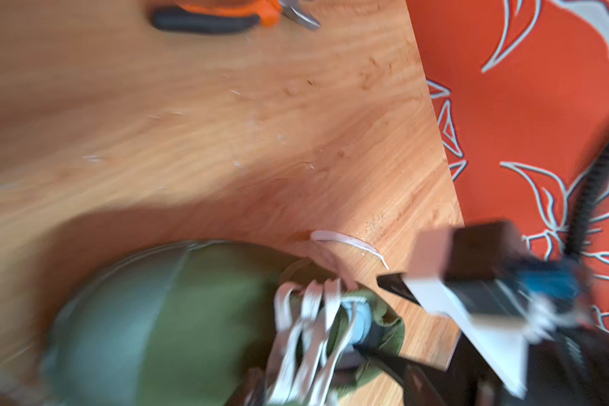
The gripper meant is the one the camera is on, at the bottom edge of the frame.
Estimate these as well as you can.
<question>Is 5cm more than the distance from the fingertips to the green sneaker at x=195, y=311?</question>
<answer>no</answer>
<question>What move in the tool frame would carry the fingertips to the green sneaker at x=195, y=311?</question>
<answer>left 7.8cm, then down 2.9cm, then forward 6.1cm</answer>
